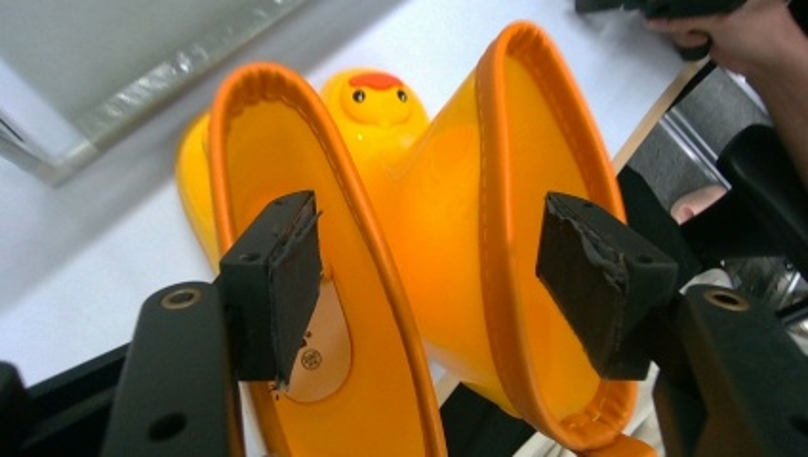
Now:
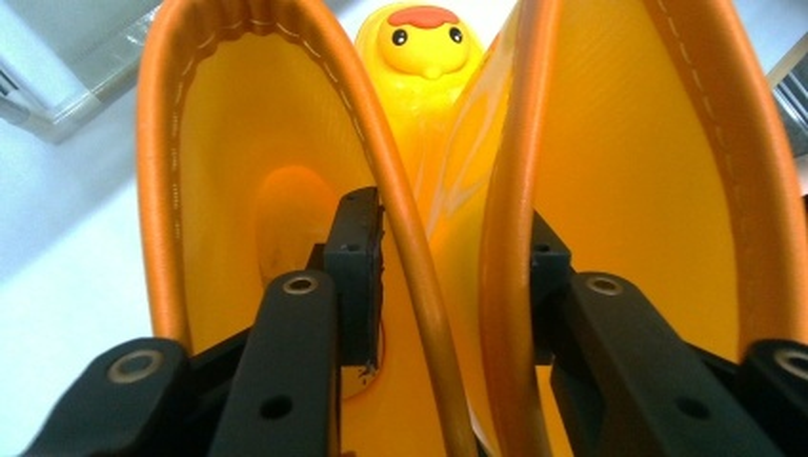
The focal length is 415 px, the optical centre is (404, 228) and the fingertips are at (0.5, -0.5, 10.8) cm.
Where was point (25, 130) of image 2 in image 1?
[31, 175]
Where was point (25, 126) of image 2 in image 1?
[32, 171]
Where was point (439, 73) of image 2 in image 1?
[389, 124]
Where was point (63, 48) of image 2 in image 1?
[65, 107]
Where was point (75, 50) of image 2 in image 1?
[75, 108]
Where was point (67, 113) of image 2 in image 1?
[68, 160]
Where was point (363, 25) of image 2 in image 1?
[327, 84]
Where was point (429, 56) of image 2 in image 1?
[382, 111]
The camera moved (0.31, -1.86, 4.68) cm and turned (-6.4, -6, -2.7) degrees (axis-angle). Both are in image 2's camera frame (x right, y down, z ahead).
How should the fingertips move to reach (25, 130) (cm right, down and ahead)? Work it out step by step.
In image 1: (31, 175)
Lens distortion: small
Without the rotation = (31, 175) rotated by (6.4, 6, 2.7) degrees = (100, 118)
Shift in x = 100 − 25 = 75 px
Pixels from centre = 100 − 404 = -304 px
Depth = (focal length × move right − pixels from centre × move ahead) ÷ shift = (415 × 0.31 − (-304) × 4.68) ÷ 75 = (128.65 − (-1422.72)) ÷ 75 = 1551.37 ÷ 75 = 20.7 cm
Right of the camera ≈ -19.1 cm
Down from the camera ≈ -5.0 cm
Offset = (right, down, depth) − fingertips = (-19.1, -5.0, 20.7) − (0.5, -0.5, 10.8) = (-19.6, -4.5, 9.9) cm
Is that point where the fingertips would close? no
